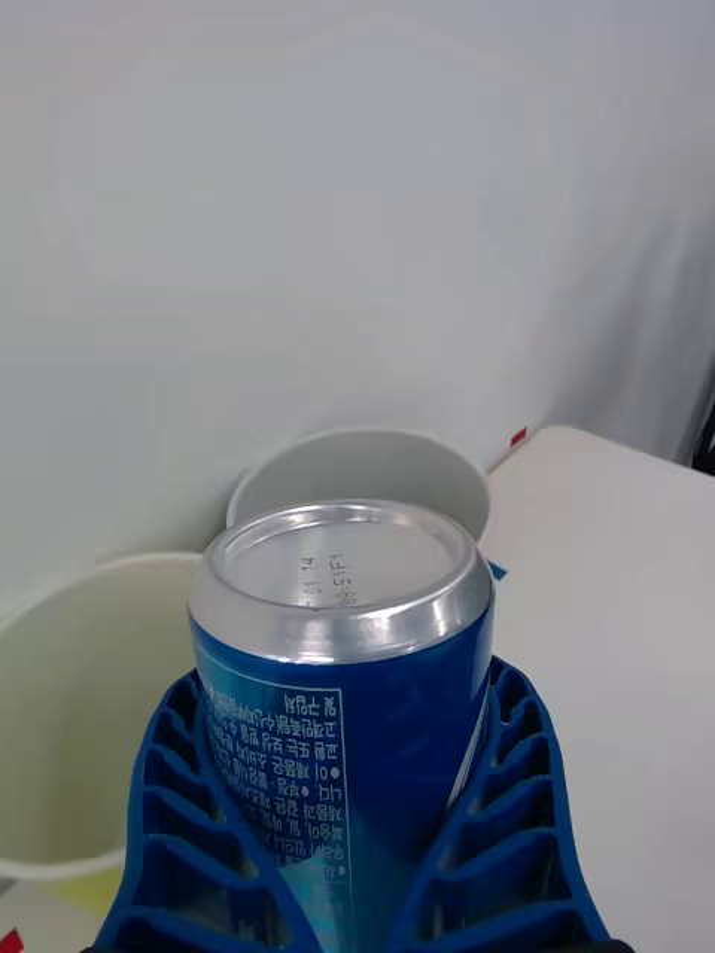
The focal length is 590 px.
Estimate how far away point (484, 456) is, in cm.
79.2
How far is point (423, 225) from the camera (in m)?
0.537
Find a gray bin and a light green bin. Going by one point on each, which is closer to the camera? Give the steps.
Gray bin: pixel (358, 466), depth ≈ 56.1 cm
Light green bin: pixel (66, 716), depth ≈ 42.6 cm
Comparison: 42.6 < 56.1
Closer to the camera: light green bin
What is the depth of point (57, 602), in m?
0.398
